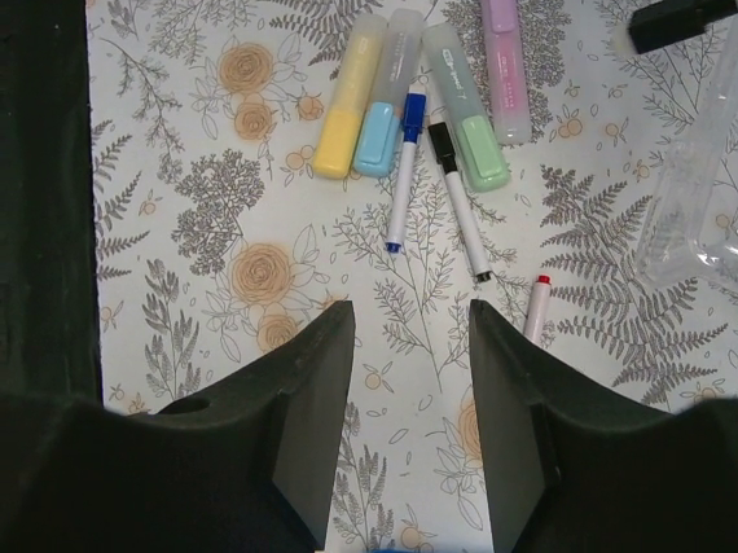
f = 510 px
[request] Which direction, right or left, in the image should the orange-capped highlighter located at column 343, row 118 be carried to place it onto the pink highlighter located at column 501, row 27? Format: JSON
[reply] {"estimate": "right"}
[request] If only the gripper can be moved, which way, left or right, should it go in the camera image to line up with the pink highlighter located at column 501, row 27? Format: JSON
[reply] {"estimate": "right"}
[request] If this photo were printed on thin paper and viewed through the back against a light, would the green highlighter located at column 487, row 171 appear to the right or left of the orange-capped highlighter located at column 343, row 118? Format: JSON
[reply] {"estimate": "left"}
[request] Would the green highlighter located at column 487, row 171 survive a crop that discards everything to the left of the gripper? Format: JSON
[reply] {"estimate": "yes"}
